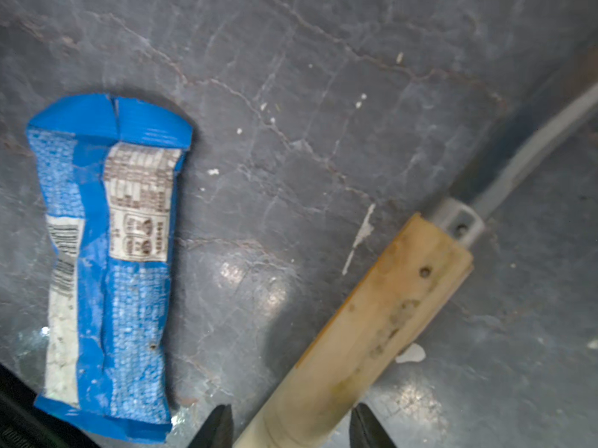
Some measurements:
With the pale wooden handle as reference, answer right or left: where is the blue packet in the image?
Left.
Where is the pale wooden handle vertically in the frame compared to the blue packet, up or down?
Down.
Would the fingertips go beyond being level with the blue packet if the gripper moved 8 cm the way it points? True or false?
True.
